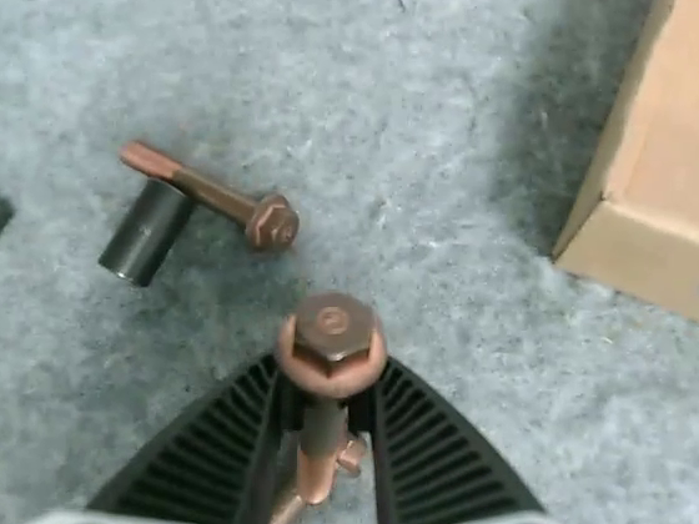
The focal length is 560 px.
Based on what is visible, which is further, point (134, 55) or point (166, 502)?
point (134, 55)

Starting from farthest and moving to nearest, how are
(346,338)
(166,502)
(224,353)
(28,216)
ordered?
(28,216), (224,353), (346,338), (166,502)

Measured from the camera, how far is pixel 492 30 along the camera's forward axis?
0.201 metres

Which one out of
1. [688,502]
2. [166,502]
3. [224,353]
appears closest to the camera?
[166,502]

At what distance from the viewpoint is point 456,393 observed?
165mm

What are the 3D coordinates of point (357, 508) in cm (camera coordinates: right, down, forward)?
(0.2, 7.0, 16.1)

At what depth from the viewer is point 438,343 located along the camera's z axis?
0.559 ft

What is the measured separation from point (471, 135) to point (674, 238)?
0.083m

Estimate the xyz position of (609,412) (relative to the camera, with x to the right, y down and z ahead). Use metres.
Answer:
(0.073, 0.042, 0.157)

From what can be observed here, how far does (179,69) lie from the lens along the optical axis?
21.7 centimetres

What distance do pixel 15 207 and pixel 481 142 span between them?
6.65 inches

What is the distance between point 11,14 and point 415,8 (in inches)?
6.71

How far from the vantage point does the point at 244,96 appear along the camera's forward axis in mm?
209

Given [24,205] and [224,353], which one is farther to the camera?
[24,205]

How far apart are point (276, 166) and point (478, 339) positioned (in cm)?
9.1

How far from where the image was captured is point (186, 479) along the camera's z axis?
0.085 meters

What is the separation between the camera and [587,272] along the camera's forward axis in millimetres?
164

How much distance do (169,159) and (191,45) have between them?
5.2cm

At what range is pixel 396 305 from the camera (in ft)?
0.578

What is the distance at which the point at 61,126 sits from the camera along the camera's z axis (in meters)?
0.217

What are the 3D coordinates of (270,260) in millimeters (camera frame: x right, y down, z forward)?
(-26, -1, 187)

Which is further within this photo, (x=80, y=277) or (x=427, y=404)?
(x=80, y=277)

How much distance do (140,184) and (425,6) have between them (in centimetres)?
12.4
